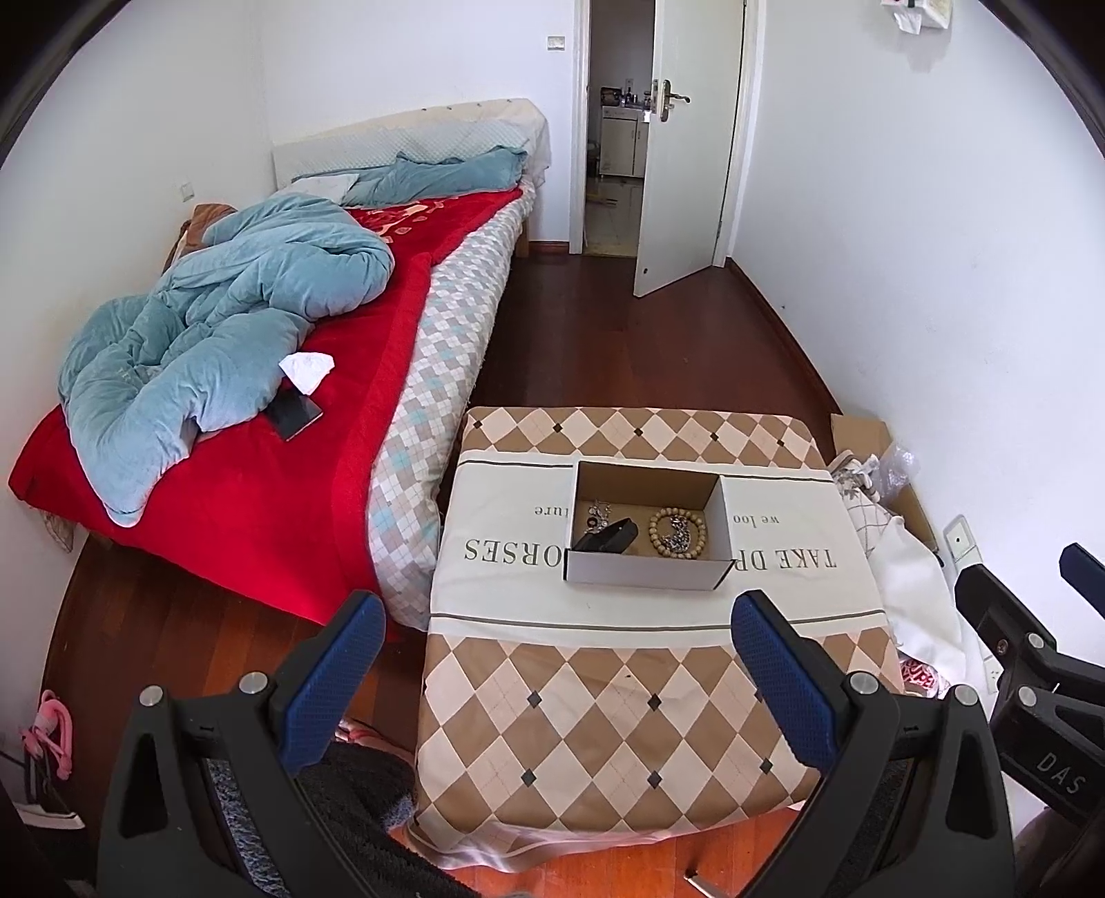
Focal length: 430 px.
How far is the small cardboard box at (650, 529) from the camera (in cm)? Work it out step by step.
True span ≈ 14.2 cm
Endpoints: (646, 587), (656, 467)
Span in the image = √((656 - 646)² + (587 - 467)²) = 120 px
Distance = focal length · true span / span in the image = 430 · 14.2 / 120 = 50.9 cm
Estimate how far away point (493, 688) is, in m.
0.386
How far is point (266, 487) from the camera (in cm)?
49.0
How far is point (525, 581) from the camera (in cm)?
47.0
